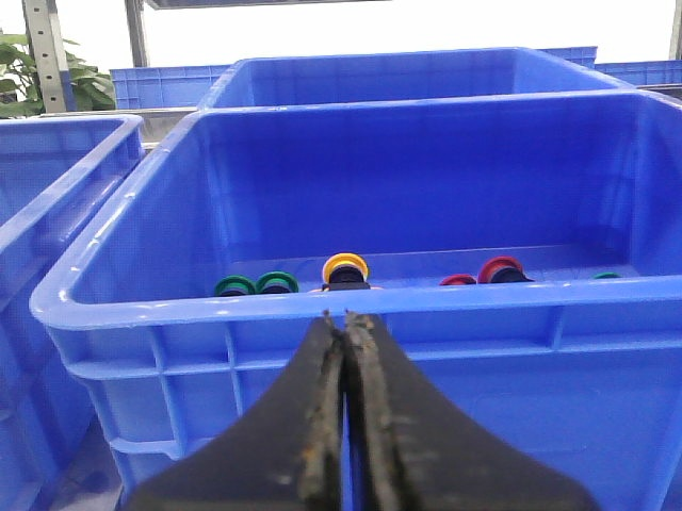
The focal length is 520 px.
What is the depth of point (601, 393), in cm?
23.7
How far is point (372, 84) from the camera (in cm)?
75.2
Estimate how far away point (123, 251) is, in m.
0.28
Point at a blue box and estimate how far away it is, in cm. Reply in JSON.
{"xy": [342, 79], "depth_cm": 75.0}
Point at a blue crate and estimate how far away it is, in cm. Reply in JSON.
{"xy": [41, 401], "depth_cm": 29.1}
